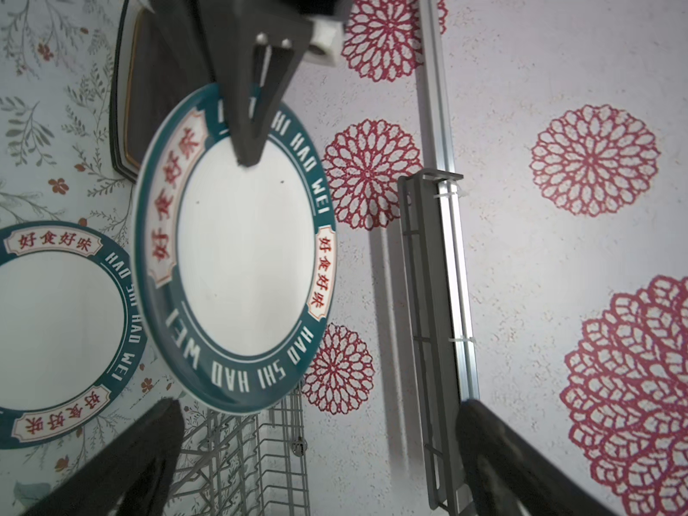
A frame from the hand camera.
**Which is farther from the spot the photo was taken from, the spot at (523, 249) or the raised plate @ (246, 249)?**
the spot at (523, 249)

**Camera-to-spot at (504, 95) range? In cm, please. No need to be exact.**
approx. 53 centimetres

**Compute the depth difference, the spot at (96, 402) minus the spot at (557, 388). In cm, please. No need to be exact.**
approx. -23 centimetres

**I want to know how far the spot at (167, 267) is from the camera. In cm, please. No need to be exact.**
approx. 12 centimetres

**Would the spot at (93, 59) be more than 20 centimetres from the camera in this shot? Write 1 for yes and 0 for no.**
1

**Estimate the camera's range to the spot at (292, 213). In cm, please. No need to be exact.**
approx. 22 centimetres

